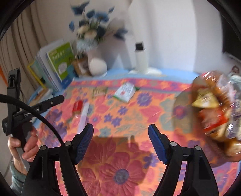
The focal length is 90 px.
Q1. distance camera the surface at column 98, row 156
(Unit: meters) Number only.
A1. 0.178

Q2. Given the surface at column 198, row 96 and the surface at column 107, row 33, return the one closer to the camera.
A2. surface at column 198, row 96

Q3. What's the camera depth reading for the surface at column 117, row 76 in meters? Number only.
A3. 0.392

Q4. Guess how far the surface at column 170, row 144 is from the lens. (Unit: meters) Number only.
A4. 0.068

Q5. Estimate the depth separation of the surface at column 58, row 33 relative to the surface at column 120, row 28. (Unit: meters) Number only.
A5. 0.094

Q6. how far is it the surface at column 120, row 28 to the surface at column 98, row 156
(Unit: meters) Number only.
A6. 0.446

